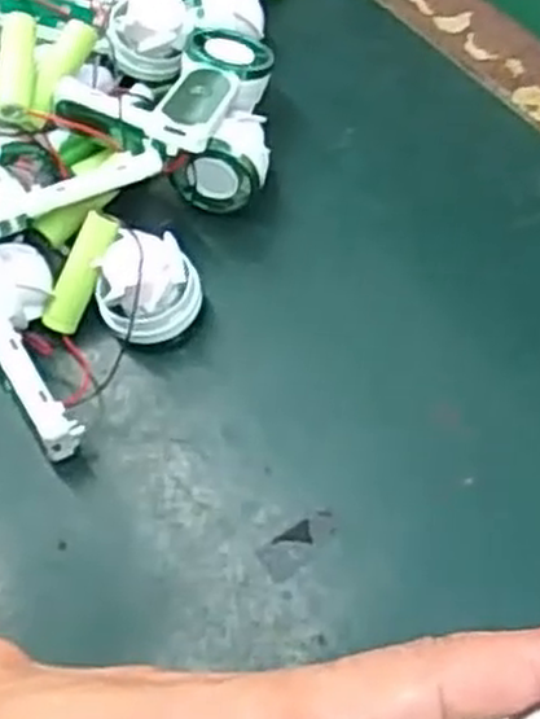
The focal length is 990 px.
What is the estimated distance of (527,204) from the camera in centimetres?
42.4

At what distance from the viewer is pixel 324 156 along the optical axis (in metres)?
0.447

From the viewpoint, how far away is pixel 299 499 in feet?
1.221

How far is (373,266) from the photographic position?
1.373 feet

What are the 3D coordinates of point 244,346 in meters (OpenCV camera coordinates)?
(-0.010, -0.006, 0.408)

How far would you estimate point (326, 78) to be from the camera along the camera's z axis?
1.540ft

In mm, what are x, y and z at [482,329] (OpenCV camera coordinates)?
(86, -12, 397)

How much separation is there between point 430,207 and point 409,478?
126mm

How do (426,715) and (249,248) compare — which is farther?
(249,248)

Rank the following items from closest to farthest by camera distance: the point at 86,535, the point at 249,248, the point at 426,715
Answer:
the point at 426,715, the point at 86,535, the point at 249,248

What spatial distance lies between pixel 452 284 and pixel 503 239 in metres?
0.032

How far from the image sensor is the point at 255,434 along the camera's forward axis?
1.277ft

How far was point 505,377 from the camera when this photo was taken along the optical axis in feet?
1.268

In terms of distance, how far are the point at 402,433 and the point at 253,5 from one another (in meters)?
0.237

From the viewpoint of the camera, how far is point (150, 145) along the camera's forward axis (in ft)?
1.346

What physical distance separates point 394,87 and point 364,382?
0.529ft

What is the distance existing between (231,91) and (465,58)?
0.132m

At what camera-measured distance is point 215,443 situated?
38.9cm

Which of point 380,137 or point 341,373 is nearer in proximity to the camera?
point 341,373

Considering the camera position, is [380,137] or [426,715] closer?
[426,715]

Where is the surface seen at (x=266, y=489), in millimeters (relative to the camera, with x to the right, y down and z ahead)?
(-1, 47, 377)

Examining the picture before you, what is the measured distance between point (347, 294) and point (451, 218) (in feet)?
0.192

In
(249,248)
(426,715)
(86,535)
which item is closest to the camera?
(426,715)
